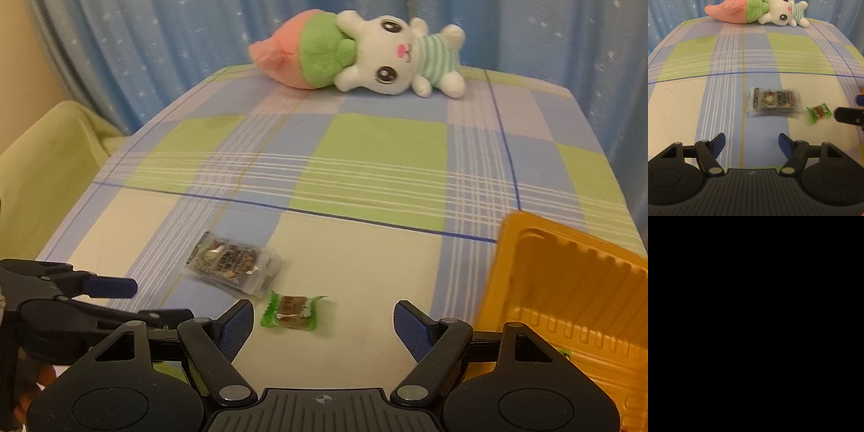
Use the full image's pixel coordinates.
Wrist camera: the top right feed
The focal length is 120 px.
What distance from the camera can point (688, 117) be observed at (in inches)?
7.62

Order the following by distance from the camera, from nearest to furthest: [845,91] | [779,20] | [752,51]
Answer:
1. [845,91]
2. [752,51]
3. [779,20]

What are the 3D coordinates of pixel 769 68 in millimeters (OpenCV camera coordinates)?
(29, -82, 249)

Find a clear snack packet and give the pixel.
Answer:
[774,102]

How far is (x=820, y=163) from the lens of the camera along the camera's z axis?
6.2 centimetres

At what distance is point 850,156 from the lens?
159mm

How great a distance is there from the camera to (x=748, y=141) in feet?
0.581

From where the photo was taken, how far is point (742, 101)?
8.27 inches

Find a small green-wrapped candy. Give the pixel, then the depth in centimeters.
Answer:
(819, 112), 18.7 centimeters

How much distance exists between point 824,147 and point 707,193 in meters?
0.084

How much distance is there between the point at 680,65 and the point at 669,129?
0.168 m

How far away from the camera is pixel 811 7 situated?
43.5 cm

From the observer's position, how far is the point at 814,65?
261 millimetres

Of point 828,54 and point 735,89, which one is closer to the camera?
point 735,89

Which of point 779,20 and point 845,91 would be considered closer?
point 845,91

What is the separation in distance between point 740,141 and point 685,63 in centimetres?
23.6

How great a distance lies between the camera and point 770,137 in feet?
0.592

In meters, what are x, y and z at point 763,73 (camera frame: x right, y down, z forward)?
(0.015, -0.068, 0.242)

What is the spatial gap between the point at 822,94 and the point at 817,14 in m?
0.559
